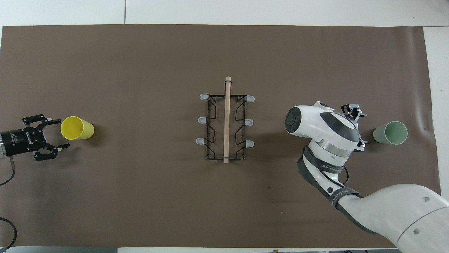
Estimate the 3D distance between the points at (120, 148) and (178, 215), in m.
0.308
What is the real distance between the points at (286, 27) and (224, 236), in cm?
78.1
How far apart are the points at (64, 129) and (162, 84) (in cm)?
35.3
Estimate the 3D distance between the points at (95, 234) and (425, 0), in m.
1.471
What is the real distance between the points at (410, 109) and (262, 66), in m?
0.554
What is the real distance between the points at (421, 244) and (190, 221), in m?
0.634
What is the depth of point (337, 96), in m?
0.874
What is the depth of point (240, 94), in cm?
86.6
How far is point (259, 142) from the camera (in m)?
0.849
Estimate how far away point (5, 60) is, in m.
0.886
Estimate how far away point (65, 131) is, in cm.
78.5
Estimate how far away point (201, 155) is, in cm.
84.5
